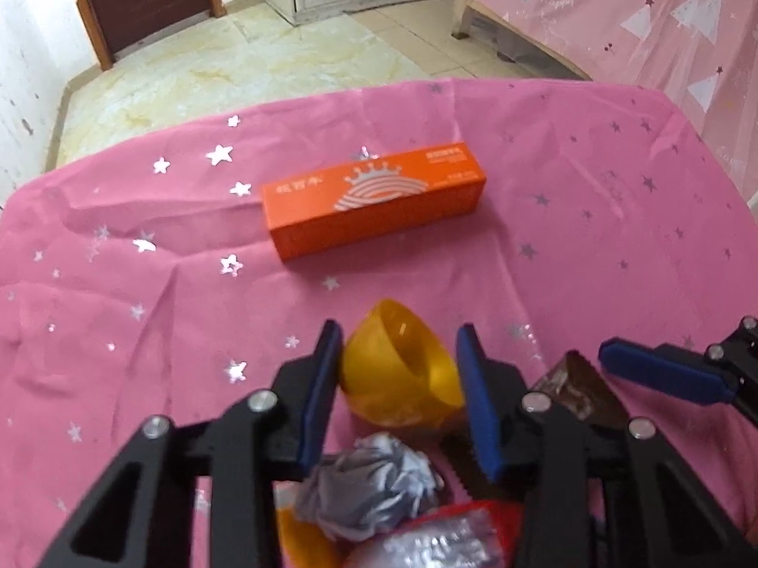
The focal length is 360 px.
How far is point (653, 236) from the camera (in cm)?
16.9
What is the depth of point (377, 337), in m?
0.097
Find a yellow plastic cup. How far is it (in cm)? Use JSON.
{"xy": [400, 378], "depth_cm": 9.3}
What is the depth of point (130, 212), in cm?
15.4
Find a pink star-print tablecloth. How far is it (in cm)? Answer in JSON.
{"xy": [97, 324], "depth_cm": 12.4}
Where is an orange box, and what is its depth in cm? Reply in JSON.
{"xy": [373, 206], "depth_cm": 13.9}
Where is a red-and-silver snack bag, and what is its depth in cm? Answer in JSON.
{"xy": [427, 560], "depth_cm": 6.8}
